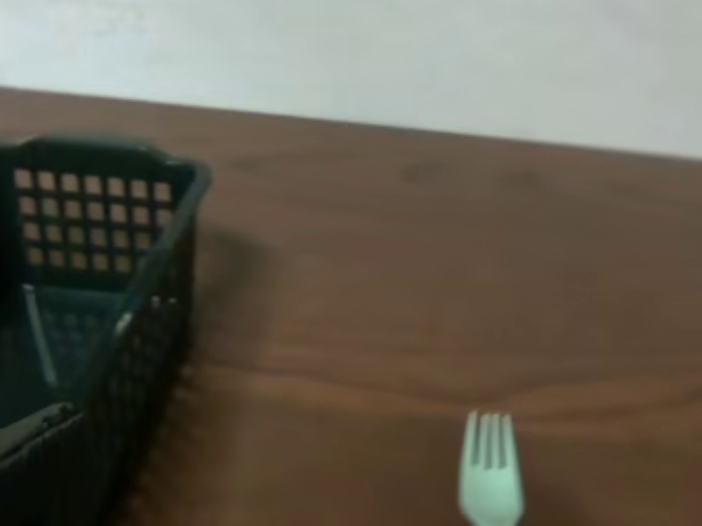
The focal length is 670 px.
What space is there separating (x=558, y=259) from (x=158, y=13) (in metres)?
0.390

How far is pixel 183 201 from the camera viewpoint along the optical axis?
0.310 metres

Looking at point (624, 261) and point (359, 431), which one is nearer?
point (359, 431)

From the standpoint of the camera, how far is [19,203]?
14.06 inches

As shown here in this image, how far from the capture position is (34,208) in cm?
37.1

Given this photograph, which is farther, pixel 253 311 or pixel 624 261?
pixel 624 261

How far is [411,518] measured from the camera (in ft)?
0.920

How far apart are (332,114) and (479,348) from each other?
1.026ft

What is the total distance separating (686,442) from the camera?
0.317 metres

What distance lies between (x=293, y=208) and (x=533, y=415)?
0.230 m

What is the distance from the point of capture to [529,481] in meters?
0.297

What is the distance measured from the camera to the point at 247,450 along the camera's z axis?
30.7 cm

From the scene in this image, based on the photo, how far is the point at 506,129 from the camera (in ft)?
1.948

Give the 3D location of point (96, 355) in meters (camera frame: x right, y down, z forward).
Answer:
(-0.084, 0.030, 0.233)

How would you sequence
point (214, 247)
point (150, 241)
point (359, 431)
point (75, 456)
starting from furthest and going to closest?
point (214, 247), point (150, 241), point (359, 431), point (75, 456)

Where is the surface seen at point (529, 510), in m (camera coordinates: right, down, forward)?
(0.076, 0.104, 0.285)

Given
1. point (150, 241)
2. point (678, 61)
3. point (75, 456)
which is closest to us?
point (75, 456)

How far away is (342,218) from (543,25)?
24.3cm

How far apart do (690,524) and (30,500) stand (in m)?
0.279

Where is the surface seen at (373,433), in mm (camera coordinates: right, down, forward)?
(11, 79, 316)

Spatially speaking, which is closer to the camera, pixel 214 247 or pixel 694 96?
pixel 214 247

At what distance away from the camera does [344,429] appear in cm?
31.8

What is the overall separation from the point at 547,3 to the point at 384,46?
14.0cm
